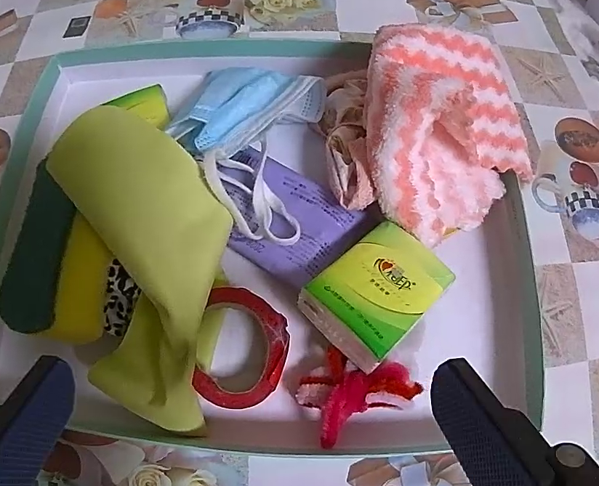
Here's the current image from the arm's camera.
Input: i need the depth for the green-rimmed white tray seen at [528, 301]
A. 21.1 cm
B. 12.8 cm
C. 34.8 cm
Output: A
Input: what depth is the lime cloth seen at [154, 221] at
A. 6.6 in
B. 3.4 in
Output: A
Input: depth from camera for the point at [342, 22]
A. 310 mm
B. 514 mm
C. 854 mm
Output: A
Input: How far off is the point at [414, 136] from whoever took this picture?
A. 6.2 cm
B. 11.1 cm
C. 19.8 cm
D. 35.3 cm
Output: C
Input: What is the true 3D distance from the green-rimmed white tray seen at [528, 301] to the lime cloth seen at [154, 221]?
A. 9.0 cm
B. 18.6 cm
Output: B
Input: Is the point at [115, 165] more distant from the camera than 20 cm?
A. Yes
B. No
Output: B
